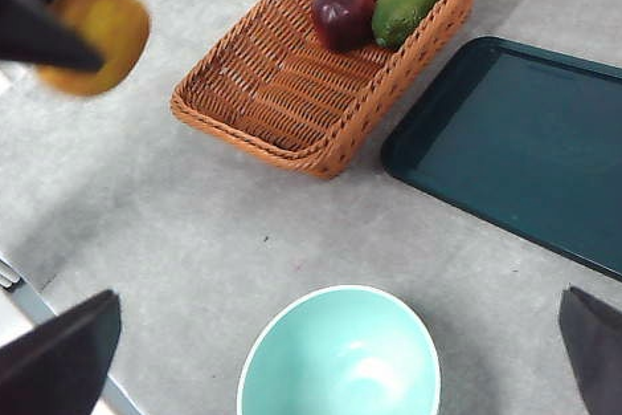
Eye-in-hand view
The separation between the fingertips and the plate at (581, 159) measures 35.3 cm.
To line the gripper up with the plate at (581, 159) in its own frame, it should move 17.3 cm right and 8.0 cm down.
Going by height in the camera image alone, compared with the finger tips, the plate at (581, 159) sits higher.
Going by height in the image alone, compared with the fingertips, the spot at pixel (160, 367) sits lower.
